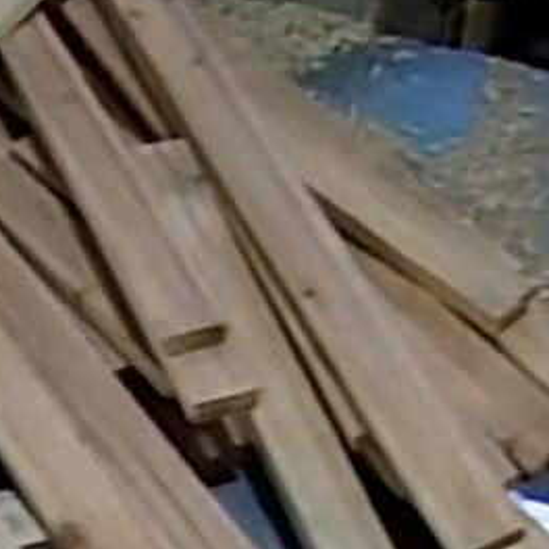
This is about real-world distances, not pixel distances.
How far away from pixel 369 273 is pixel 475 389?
9.9 cm

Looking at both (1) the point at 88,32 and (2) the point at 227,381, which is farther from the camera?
(1) the point at 88,32

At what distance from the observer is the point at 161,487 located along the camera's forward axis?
70.6 cm

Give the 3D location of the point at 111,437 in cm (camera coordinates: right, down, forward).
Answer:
(-9.3, 9.3, 73.2)

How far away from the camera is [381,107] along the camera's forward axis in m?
1.087

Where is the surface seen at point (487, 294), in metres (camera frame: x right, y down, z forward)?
(0.137, 0.014, 0.863)

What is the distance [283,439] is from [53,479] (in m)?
0.132

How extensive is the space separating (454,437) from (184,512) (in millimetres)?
152

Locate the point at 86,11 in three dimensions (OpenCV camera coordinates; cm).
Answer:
(-14.8, -20.5, 103.0)

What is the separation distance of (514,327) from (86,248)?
274mm

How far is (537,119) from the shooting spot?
1.072 metres

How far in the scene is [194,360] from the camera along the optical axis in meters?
0.726

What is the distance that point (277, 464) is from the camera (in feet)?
2.377

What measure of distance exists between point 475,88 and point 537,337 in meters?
0.332

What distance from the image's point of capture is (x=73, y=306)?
0.810 meters

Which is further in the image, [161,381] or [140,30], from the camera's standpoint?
[140,30]

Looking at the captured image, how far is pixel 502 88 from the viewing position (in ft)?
3.642

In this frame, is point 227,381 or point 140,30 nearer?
point 227,381

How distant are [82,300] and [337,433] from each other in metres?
0.187

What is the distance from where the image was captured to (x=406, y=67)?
1.129 meters

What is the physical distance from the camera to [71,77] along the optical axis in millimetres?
925
